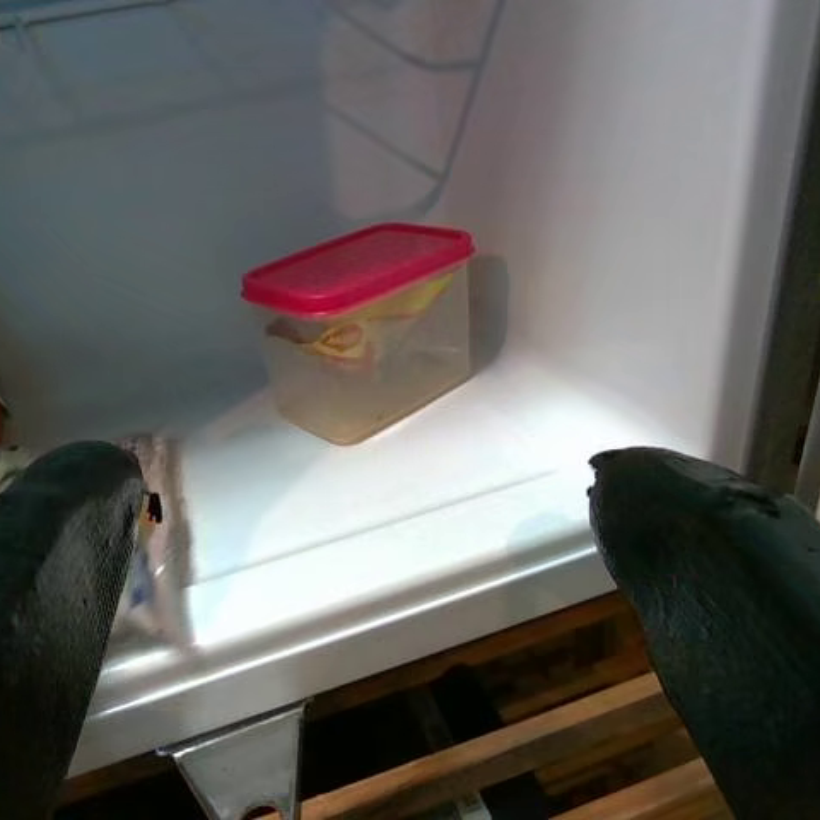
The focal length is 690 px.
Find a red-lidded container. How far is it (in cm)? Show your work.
Location: (363, 311)
Edge pixels: (268, 366), (467, 299)
Size in the image = sqrt((467 - 268)**2 + (366 - 299)**2) = 210 px
Real size ~ 9.9 cm
Depth = focal length * real size / size in the image = 690 * 9.9 / 210 = 32.5 cm
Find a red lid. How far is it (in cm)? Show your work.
Location: (347, 272)
Edge pixels: (260, 304), (463, 230)
Size in the image = sqrt((463 - 260)**2 + (304 - 230)**2) = 216 px
Real size ~ 10.0 cm
Depth = focal length * real size / size in the image = 690 * 10.0 / 216 = 31.9 cm
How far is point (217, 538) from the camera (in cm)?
25.4
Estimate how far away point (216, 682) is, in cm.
21.5
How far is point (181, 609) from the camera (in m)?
0.22
